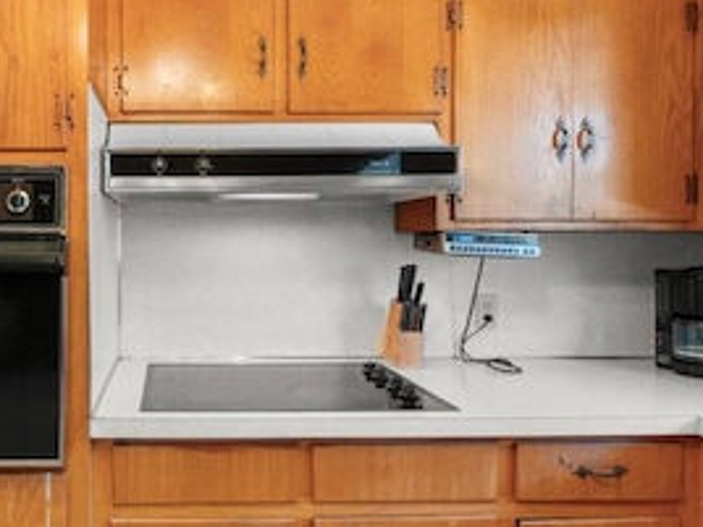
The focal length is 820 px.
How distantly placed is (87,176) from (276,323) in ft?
3.25

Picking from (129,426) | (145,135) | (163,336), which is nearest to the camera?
(129,426)

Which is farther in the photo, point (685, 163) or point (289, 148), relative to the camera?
point (685, 163)

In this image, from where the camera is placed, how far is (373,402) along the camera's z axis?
2.16m

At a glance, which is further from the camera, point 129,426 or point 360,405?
point 360,405

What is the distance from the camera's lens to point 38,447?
1590 millimetres

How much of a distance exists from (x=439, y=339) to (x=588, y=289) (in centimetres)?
49

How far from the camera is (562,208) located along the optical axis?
2.41m

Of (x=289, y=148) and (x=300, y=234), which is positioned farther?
(x=300, y=234)

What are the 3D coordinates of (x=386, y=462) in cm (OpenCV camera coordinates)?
(6, 43, 185)

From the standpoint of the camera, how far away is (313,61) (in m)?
2.25

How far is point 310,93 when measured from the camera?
2252 millimetres

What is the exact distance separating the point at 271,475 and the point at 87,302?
550 mm

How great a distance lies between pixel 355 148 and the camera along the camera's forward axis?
1997 millimetres

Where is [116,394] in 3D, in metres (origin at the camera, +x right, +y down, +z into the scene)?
(-0.57, 0.32, 1.92)

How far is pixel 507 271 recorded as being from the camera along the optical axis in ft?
8.85

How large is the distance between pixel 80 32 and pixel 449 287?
145cm

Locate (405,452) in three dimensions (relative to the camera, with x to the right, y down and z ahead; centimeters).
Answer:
(10, 41, 186)

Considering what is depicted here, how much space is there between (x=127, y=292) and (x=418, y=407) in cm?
98

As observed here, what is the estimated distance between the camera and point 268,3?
222 cm

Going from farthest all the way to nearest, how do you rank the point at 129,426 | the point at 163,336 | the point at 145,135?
the point at 163,336
the point at 145,135
the point at 129,426

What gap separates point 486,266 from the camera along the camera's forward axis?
2.69m

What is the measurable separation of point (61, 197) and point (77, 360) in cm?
35
